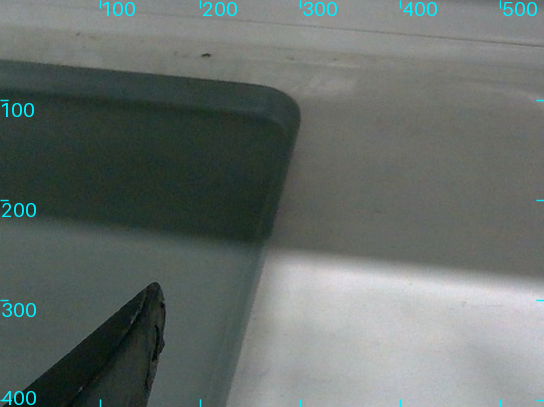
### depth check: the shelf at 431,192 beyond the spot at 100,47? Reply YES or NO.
NO

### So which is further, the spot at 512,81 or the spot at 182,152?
The spot at 512,81 is further away.

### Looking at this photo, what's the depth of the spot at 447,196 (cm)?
Its depth is about 24.5 centimetres.

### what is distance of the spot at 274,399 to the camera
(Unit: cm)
17.0 centimetres or so.

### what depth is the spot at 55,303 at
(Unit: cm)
I'd say 20.1 centimetres.

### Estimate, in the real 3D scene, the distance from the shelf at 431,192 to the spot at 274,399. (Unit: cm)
About 13.8 centimetres apart.

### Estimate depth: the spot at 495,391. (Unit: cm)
Around 16.7 centimetres.

